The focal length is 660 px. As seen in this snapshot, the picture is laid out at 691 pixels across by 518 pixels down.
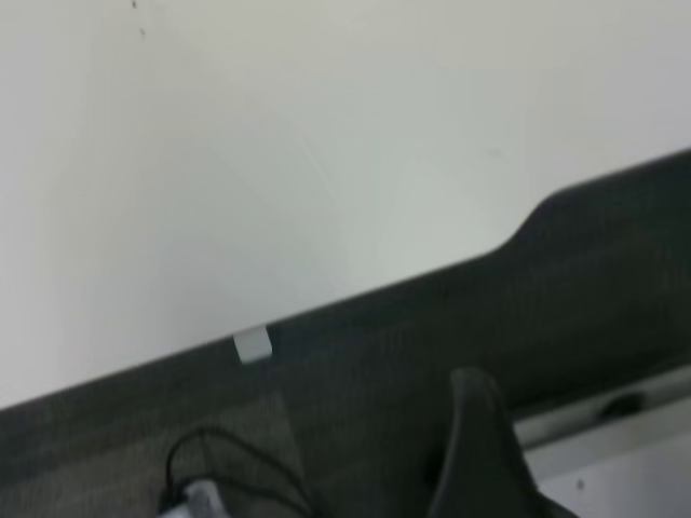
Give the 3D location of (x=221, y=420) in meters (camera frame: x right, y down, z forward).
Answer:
(-0.265, 0.310, 1.342)

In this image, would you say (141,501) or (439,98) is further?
(141,501)

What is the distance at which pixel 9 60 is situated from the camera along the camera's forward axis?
464 mm

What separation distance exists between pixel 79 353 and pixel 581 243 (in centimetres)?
114.7

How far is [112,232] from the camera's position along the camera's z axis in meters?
0.450

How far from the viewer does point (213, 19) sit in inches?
18.31

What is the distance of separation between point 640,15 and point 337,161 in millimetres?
232

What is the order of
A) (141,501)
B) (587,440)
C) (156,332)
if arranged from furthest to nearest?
(141,501), (587,440), (156,332)

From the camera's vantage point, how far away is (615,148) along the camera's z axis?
1.483 feet

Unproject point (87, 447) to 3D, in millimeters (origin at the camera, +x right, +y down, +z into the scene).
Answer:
(-528, 361, 1333)

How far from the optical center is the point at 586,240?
4.520 ft

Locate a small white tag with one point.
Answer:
[253,343]

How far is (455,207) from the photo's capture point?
44.9cm

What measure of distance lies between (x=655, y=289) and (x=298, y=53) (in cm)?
114.1

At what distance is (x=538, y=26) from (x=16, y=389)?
428 millimetres

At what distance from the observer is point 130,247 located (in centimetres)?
44.9

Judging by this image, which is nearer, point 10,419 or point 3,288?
point 3,288

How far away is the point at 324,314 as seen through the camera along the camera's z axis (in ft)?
4.485
